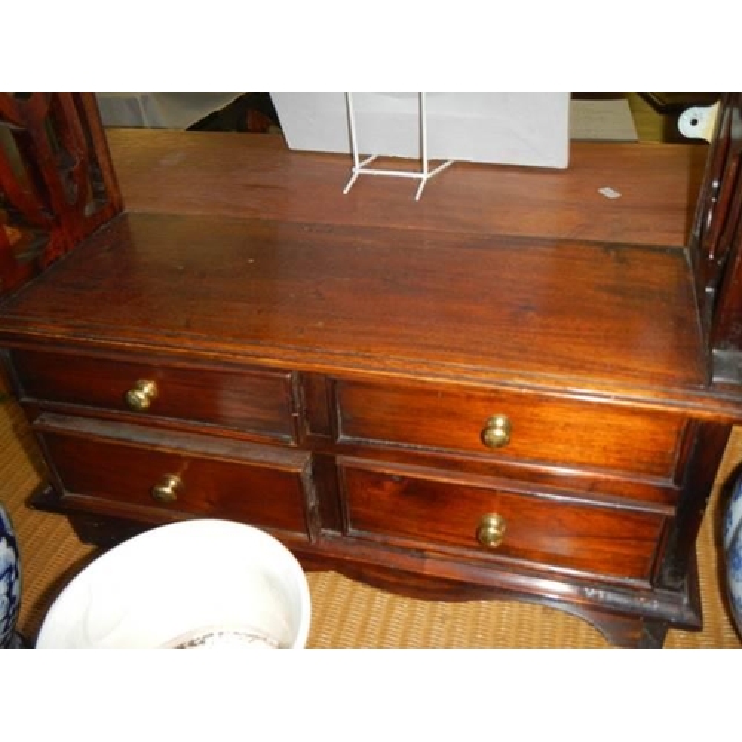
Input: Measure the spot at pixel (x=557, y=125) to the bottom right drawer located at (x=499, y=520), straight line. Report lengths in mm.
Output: 452 mm
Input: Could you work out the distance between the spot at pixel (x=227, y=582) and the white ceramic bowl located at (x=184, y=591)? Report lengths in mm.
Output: 48 mm
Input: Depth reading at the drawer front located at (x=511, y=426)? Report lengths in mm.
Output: 959 mm
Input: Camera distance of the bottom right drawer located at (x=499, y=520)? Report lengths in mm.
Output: 1034 mm
